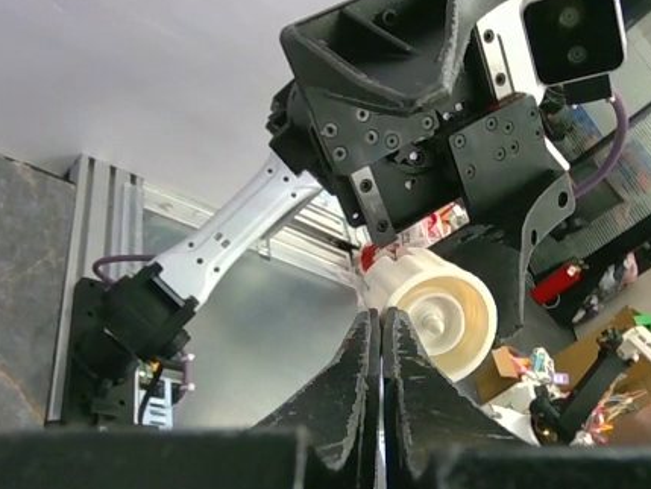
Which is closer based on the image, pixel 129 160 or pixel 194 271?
pixel 194 271

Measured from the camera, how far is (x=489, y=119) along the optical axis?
0.257 meters

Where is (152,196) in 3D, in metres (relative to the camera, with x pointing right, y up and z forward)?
(-0.246, 0.069, 0.883)

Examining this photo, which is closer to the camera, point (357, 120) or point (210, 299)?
point (357, 120)

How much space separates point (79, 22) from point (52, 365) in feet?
1.245

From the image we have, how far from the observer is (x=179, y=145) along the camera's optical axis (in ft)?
2.813

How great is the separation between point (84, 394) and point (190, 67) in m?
0.406

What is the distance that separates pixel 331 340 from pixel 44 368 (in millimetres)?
449

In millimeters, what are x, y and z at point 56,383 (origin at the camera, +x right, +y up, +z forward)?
(-267, -139, 625)

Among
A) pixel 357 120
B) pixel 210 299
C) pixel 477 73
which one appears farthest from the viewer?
pixel 210 299

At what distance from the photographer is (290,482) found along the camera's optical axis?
3.7 cm

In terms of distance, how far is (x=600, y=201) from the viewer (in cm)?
397.5

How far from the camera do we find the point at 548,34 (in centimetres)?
27.0

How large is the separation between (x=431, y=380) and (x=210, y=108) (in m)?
0.778

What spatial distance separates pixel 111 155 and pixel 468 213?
68.9 centimetres

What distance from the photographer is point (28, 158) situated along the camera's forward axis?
818 mm

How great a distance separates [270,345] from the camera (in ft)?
2.853

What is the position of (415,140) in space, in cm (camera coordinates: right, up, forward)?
(3.9, 4.5, 25.5)

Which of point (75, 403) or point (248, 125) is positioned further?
point (248, 125)

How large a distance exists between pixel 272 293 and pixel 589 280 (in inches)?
133.98

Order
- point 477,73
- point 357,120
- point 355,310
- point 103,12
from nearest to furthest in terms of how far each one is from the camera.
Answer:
point 357,120
point 477,73
point 103,12
point 355,310

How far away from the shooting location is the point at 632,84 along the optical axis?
4019mm

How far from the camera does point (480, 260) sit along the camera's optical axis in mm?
236
